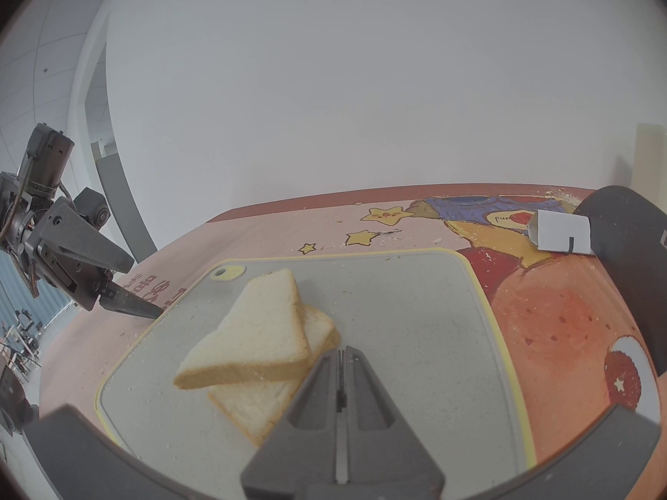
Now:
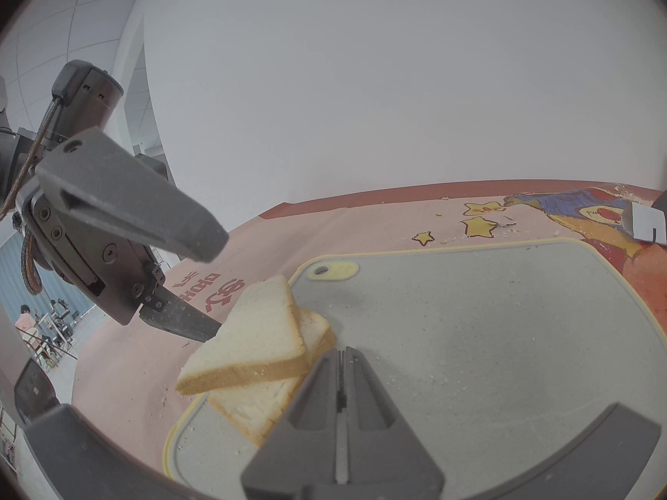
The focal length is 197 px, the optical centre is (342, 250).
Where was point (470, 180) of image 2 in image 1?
[394, 185]
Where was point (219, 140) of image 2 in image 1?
[170, 143]
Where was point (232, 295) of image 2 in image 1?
[159, 294]
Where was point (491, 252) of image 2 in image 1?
[351, 259]
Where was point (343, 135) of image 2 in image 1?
[277, 143]
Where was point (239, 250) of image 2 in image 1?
[176, 253]
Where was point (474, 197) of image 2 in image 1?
[383, 203]
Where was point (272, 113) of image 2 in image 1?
[216, 120]
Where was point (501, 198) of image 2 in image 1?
[409, 203]
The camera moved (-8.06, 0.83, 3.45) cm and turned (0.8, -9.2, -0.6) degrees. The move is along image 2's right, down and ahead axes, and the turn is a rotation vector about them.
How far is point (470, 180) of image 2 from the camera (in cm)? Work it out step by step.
Same point in image 1: (394, 185)
Lens distortion: too large to triangulate
Estimated depth ≈ 32.3 cm
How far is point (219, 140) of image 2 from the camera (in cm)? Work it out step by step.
Same point in image 1: (170, 143)
Lens distortion: too large to triangulate
Estimated depth ≈ 54.9 cm
